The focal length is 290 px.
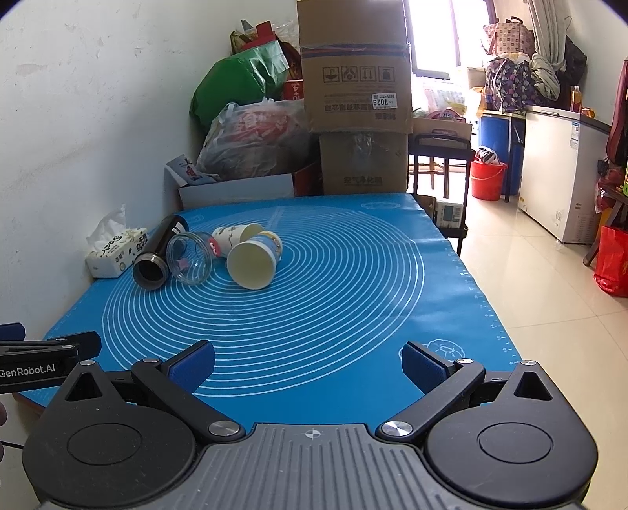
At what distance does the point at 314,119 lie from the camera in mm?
647

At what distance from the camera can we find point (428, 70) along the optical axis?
2.475m

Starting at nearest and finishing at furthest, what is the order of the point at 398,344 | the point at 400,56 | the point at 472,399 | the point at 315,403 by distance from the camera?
the point at 472,399 < the point at 315,403 < the point at 398,344 < the point at 400,56

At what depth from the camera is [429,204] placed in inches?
33.25

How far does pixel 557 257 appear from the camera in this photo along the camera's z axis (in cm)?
126.0

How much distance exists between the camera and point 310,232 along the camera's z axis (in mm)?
574

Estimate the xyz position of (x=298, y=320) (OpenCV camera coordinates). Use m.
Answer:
(-0.020, 0.053, 0.349)

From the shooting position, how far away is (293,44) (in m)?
1.063

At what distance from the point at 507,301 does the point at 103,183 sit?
1.408 m

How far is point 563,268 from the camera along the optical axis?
116.4 centimetres

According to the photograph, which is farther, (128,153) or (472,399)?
(128,153)

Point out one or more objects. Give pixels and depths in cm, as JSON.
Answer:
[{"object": "tiled floor", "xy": [549, 314], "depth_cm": 91.7}]

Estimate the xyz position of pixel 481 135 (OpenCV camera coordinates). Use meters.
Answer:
(1.429, -1.210, 2.028)

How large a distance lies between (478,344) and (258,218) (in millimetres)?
542

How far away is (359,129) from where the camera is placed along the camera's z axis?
646 millimetres

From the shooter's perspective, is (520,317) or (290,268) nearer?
(290,268)

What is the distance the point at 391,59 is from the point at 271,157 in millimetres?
424

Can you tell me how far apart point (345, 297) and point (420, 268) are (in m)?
0.131
